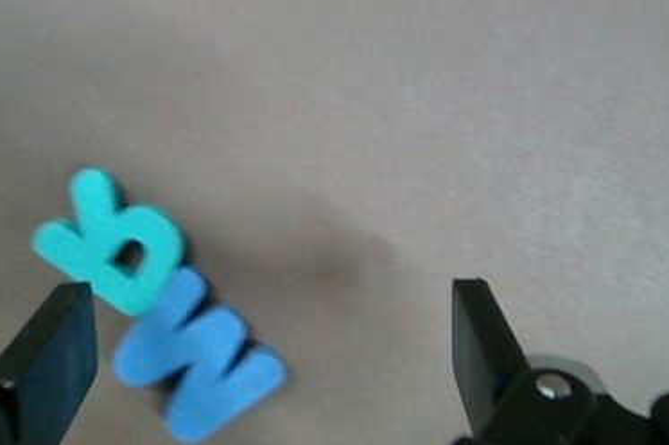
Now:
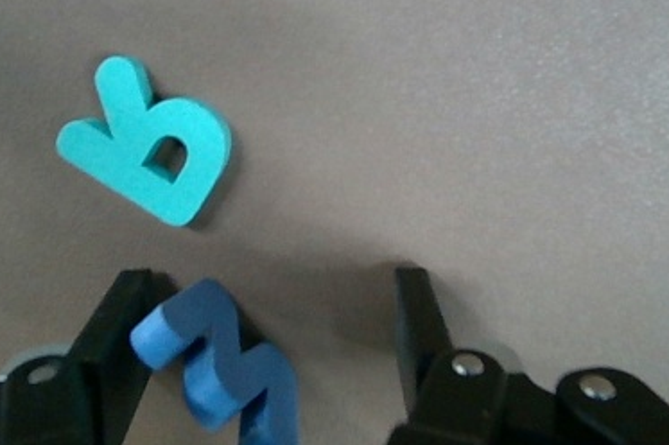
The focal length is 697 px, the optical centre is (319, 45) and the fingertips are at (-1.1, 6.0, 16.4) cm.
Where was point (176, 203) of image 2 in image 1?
[134, 296]
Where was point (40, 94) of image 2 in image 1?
[20, 194]
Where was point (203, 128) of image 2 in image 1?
[161, 232]
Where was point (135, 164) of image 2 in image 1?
[99, 261]
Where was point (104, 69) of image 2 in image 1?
[80, 177]
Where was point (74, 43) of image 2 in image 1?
[54, 151]
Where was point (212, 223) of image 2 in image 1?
[163, 317]
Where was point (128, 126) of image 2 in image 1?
[96, 228]
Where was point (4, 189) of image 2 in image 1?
out of view
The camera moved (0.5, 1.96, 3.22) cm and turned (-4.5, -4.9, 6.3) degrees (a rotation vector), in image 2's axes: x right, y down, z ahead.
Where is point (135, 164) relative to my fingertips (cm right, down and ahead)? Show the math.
In image 1: (99, 261)
Lens distortion: small
With the camera's turn undone = (99, 261) rotated by (4.5, 4.9, -6.3) degrees = (188, 217)
Parallax in x = 188 - 135 = 53 px
Pixels from centre = 188 - 319 = -131 px
Depth = (focal length * move right - pixels from centre * move ahead) / parallax = (697 * 0.5 - (-131) * 3.22) / 53 = (348.5 - (-421.82)) / 53 = 770.32 / 53 = 14.5 cm
Right of the camera = (x - centre x) * depth / focal length = (135 - 319) * 14.5 / 697 = -3.8 cm
Down from the camera = (y - centre y) * depth / focal length = (164 - 45) * 14.5 / 697 = 2.5 cm
From the fingertips = (right, down, depth) - fingertips = (-3.8, 2.5, 14.5) - (-1.1, 6.0, 16.4) = (-2.7, -3.5, -1.9) cm
Between the fingers? no
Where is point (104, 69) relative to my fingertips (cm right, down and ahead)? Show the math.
In image 1: (80, 177)
Lens distortion: small
With the camera's turn undone = (80, 177) rotated by (4.5, 4.9, -6.3) degrees = (160, 140)
Parallax in y = 140 - 69 = 71 px
Pixels from centre = 140 - 45 = 95 px
Depth = (focal length * move down - pixels from centre * move ahead) / parallax = (697 * 1.96 - 95 * 3.22) / 71 = (1366.12 - 305.9) / 71 = 1060.22 / 71 = 14.9 cm
Right of the camera = (x - centre x) * depth / focal length = (104 - 319) * 14.9 / 697 = -4.6 cm
Down from the camera = (y - centre y) * depth / focal length = (69 - 45) * 14.9 / 697 = 0.5 cm
From the fingertips = (right, down, depth) - fingertips = (-4.6, 0.5, 14.9) - (-1.1, 6.0, 16.4) = (-3.5, -5.5, -1.5) cm
Between the fingers? no
